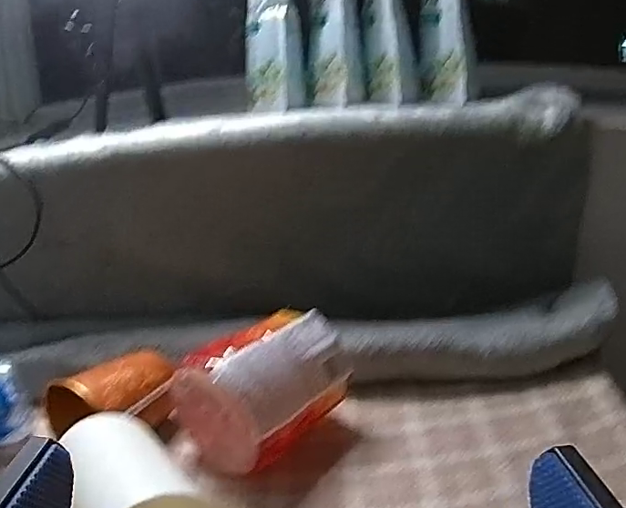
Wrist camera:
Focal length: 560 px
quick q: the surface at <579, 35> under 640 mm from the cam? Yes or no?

no

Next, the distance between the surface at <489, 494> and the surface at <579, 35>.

1199 mm

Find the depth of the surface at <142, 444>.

281 mm

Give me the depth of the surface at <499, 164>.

431 mm

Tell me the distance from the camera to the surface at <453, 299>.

471 mm

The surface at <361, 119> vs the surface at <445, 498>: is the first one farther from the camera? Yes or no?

yes

